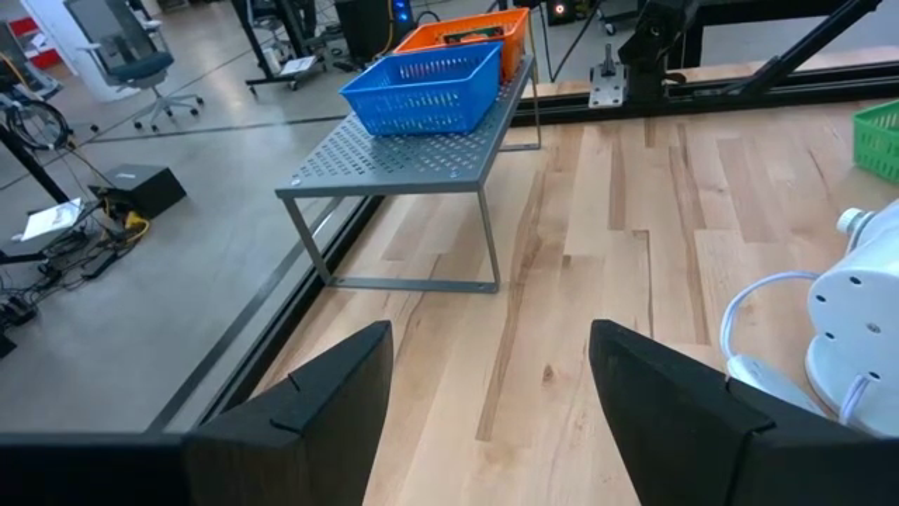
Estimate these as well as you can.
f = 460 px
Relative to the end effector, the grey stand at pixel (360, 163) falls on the left.
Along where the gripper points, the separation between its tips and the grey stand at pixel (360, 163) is 36.9 cm.
